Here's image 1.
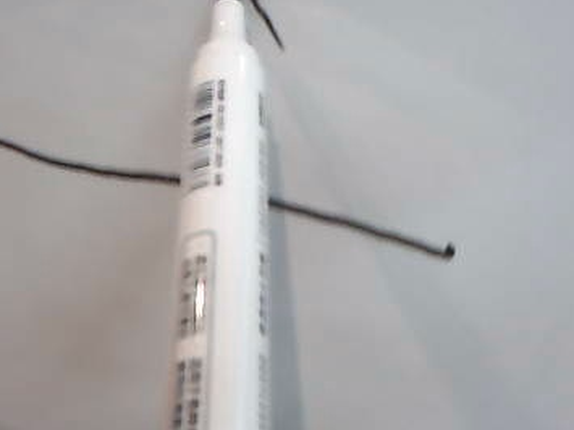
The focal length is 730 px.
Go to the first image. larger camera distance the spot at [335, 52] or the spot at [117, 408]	The spot at [117, 408].
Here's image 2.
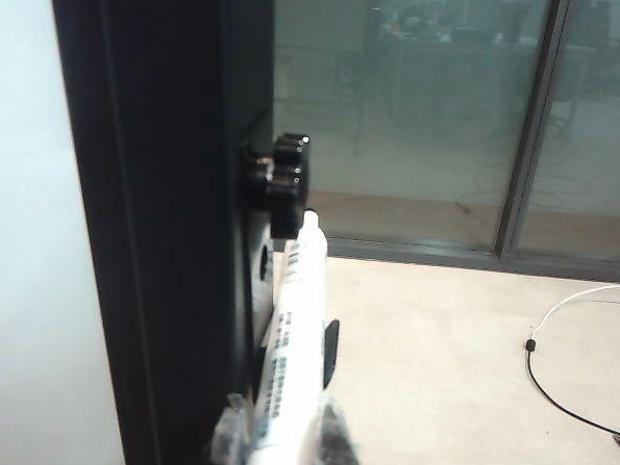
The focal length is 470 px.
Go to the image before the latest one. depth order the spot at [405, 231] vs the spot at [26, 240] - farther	The spot at [26, 240].
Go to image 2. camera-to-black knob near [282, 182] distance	86 millimetres.
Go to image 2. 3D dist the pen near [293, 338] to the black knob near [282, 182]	42 millimetres.
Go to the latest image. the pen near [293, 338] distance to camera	110 millimetres.
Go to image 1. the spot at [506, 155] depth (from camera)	147 millimetres.
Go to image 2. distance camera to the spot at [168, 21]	73 millimetres.
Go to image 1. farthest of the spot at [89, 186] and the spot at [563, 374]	The spot at [89, 186].
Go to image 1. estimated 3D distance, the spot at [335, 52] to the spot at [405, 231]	43 millimetres.
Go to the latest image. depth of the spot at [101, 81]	82 millimetres.
